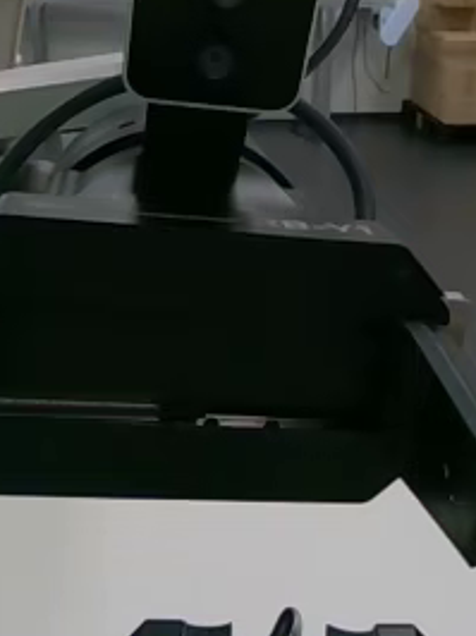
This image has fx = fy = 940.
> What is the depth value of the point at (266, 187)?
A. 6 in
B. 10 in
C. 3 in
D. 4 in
B
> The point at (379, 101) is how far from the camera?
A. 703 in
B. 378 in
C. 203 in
C
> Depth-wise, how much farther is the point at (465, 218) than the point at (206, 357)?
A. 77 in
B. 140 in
B
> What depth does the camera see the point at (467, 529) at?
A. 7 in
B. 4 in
A
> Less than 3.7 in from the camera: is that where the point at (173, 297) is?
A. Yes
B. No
B
